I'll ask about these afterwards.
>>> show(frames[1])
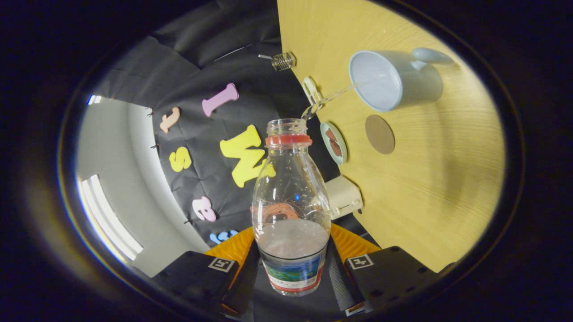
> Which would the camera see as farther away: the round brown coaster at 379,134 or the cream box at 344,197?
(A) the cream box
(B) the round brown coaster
A
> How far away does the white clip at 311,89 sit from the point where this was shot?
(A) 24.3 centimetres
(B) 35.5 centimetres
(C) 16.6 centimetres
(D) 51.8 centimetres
D
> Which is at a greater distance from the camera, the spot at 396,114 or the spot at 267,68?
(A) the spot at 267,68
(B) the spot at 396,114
A
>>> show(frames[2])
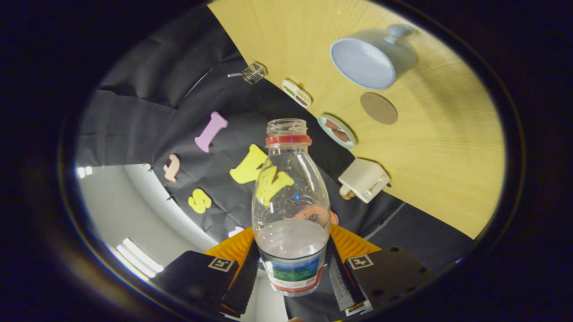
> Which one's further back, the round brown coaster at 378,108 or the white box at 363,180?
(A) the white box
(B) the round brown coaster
A
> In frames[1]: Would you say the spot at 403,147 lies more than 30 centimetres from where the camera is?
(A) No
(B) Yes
A
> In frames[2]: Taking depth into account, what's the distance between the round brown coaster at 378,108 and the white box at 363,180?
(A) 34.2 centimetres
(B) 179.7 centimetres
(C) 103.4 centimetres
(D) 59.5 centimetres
A
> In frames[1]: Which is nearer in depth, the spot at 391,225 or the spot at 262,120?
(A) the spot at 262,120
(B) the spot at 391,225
B
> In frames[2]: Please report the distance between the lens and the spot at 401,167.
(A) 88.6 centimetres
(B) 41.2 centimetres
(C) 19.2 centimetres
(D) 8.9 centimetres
B
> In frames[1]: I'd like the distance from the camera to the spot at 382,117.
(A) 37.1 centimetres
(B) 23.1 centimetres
B
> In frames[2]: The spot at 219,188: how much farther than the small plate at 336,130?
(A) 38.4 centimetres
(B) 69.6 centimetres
A
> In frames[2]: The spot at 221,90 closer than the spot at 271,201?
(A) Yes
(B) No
B
